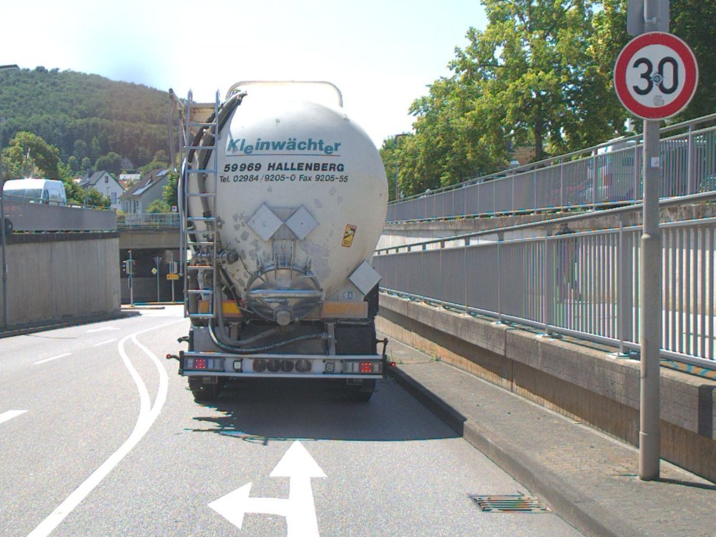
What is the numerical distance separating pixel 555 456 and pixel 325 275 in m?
3.65

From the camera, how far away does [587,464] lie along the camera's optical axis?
7.57 metres

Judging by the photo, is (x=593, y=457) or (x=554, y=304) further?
(x=554, y=304)

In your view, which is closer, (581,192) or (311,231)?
(311,231)

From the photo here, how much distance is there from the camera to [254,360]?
34.0ft

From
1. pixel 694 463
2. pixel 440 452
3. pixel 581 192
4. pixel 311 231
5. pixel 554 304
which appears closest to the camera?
pixel 694 463

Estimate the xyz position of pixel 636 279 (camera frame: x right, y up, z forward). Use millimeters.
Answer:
(2484, -98, 8597)

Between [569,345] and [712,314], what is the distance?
2.98 meters

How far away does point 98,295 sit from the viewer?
48.1 m

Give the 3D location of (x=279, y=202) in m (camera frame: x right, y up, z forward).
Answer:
(-0.87, 0.70, 10.43)

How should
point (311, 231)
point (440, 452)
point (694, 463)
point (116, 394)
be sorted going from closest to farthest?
1. point (694, 463)
2. point (440, 452)
3. point (311, 231)
4. point (116, 394)

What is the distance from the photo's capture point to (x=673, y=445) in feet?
24.9

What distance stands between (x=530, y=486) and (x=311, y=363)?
3.57m

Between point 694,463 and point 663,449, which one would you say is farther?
point 663,449

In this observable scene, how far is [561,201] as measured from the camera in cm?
2322

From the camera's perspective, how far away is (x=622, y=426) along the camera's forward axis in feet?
28.6

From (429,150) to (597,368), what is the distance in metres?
42.9

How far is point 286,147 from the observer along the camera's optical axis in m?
10.5

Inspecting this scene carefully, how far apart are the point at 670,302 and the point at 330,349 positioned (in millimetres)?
4291

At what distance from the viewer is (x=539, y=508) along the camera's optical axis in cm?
684

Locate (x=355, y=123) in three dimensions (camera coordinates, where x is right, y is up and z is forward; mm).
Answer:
(-33, 1584, 10869)

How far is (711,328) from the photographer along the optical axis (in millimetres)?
7092

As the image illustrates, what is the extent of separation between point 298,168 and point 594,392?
3.88 metres
